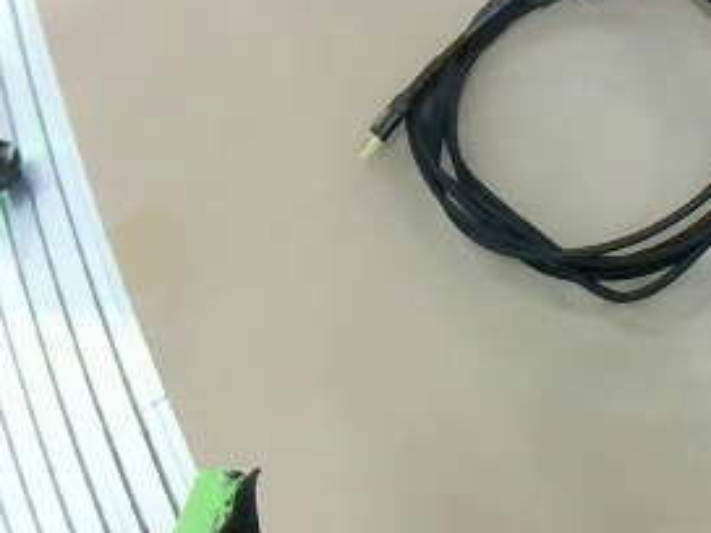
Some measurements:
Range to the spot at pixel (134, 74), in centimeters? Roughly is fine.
53
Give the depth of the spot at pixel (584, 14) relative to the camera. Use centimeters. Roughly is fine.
42
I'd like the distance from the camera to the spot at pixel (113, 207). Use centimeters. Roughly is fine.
51
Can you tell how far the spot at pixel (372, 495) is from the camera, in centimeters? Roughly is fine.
40
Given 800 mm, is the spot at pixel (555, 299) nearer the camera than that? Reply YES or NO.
YES
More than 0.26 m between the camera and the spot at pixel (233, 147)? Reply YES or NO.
YES
